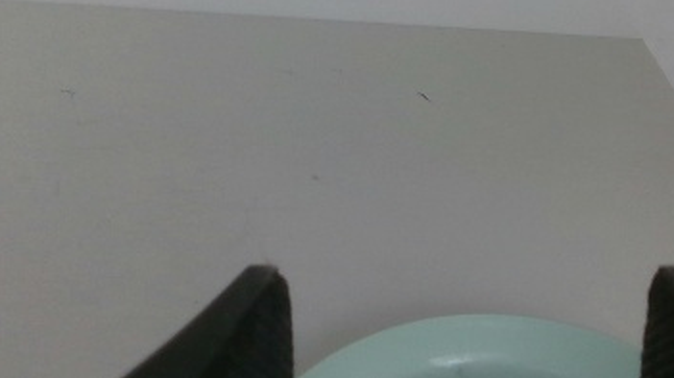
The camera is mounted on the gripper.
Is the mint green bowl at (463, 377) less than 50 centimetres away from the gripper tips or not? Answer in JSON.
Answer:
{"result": true}
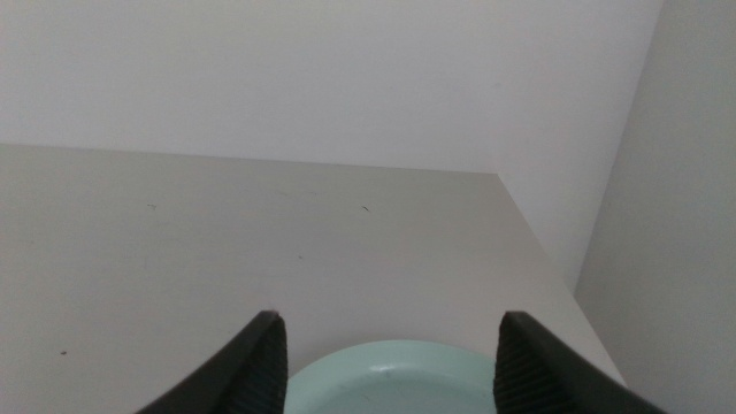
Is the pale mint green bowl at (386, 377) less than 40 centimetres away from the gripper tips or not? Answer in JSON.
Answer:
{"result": true}
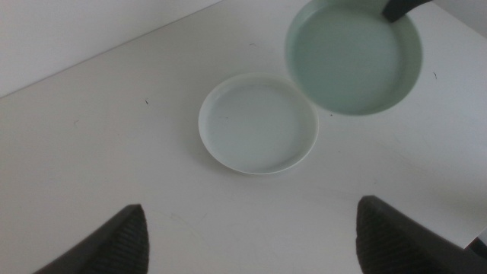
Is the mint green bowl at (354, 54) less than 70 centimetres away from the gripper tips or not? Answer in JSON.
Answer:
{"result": true}
